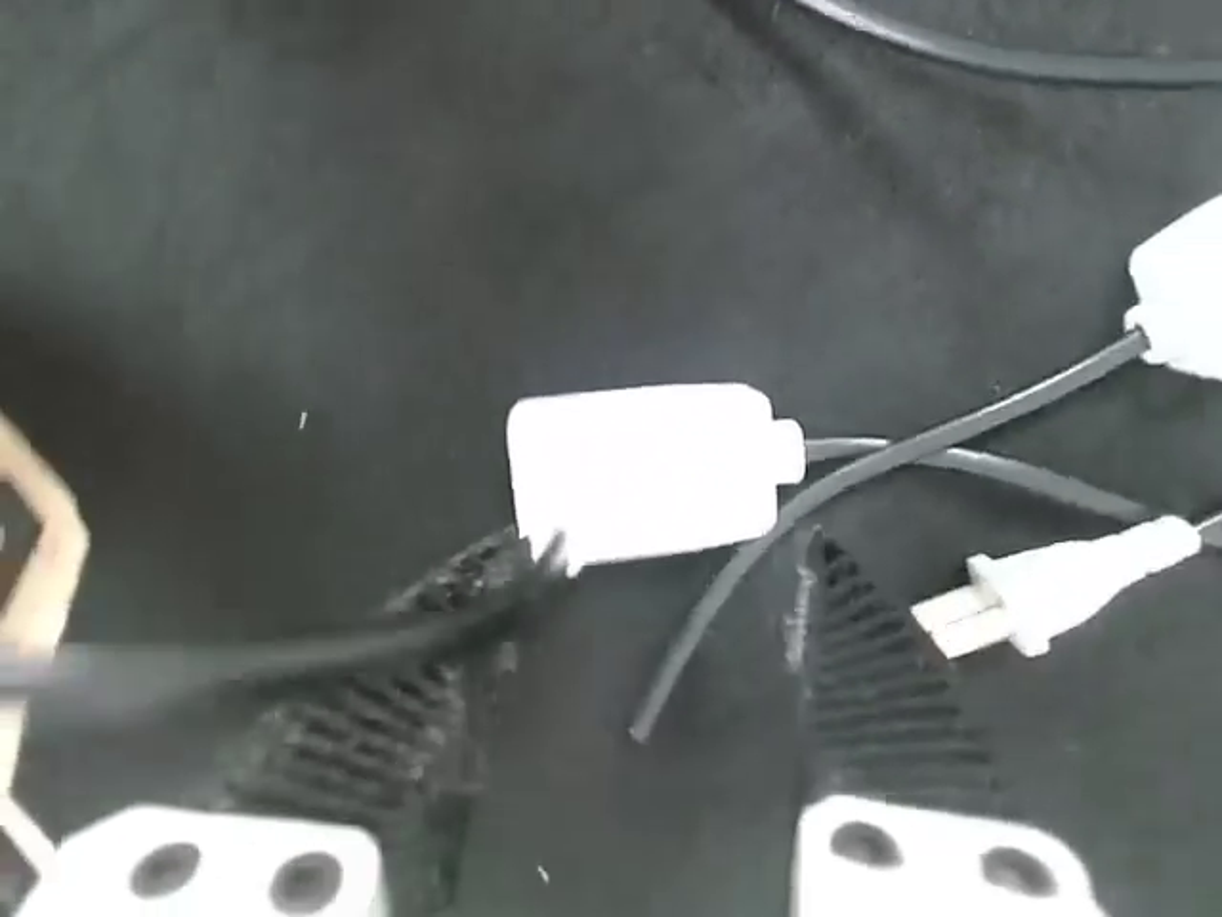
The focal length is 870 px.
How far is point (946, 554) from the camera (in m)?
0.186
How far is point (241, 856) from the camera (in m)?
0.072
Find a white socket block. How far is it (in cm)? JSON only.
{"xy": [659, 469], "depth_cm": 15.4}
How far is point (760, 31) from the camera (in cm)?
16.7
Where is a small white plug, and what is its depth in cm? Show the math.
Location: (1028, 597)
Edge pixels: (1050, 544), (1068, 628)
Size in pixels = √((1068 - 1050)² + (628 - 544)²) = 86 px
Real size ≈ 1.7 cm
Depth = focal length · real size / size in pixels = 870 · 1.7 / 86 = 17.2 cm
